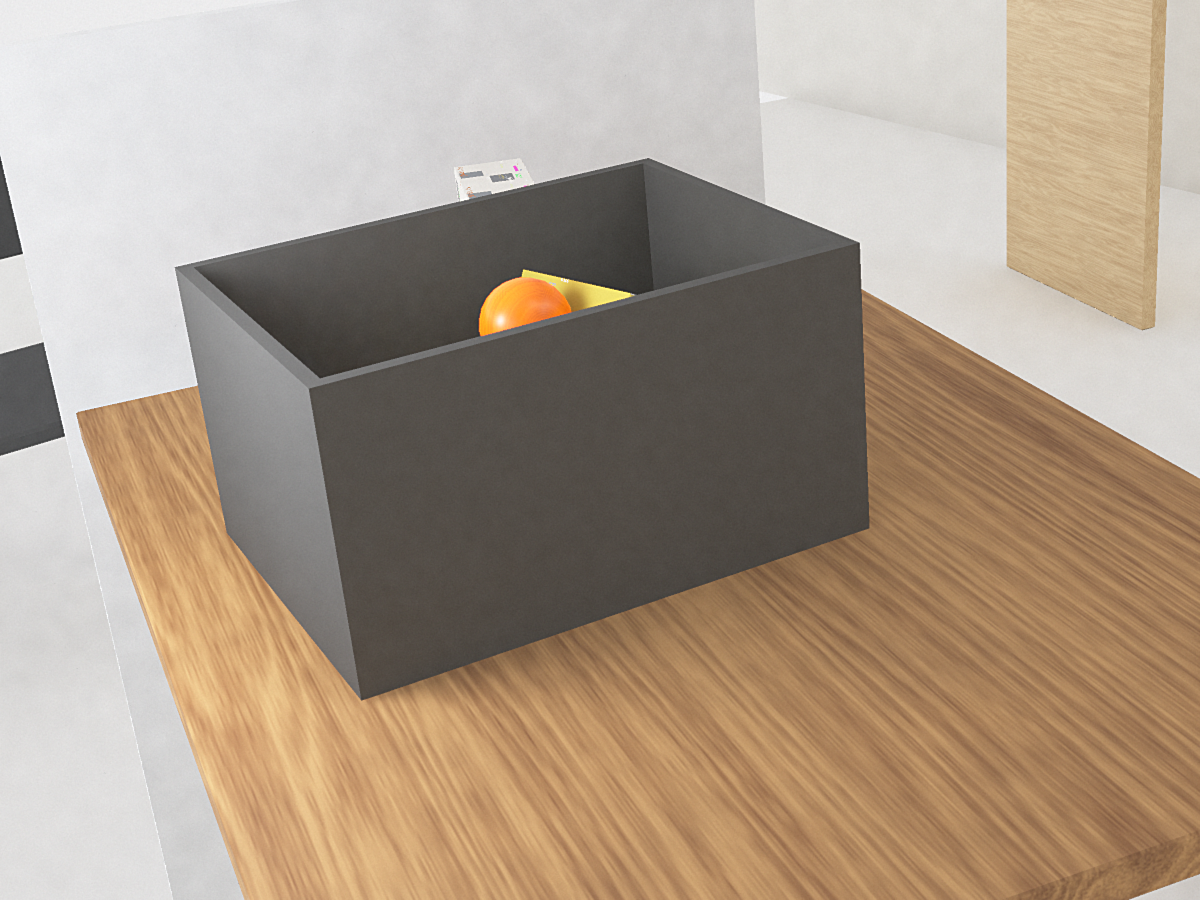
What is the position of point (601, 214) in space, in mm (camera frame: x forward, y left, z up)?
(1479, -1, 191)

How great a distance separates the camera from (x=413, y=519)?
1.16 m

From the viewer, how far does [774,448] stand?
4.174ft

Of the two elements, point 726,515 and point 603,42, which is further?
point 603,42

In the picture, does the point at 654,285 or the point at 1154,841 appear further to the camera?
the point at 654,285

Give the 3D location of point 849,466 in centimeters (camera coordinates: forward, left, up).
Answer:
(130.9, -17.9, -1.2)

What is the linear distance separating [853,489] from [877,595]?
101 millimetres

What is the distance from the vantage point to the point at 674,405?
122.1 centimetres

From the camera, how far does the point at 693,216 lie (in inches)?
56.26

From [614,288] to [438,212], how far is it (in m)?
0.17

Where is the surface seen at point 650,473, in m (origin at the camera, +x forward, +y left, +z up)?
(1.230, -0.034, -0.016)

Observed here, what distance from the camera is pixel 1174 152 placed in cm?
505.4

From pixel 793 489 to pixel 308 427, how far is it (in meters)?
0.36

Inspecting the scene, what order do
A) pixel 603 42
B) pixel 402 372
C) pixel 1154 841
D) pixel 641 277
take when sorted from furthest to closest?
pixel 603 42
pixel 641 277
pixel 402 372
pixel 1154 841

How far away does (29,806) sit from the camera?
2.80 meters

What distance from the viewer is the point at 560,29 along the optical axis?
1.84m

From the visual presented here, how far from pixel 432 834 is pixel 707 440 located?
34.7 cm

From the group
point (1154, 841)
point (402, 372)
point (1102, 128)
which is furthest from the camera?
point (1102, 128)

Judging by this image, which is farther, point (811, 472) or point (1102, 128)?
point (1102, 128)

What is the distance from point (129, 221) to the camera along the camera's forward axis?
1751mm

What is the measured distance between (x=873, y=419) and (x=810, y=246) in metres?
0.27

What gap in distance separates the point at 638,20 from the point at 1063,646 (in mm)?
941

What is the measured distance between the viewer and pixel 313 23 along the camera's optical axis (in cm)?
174.9
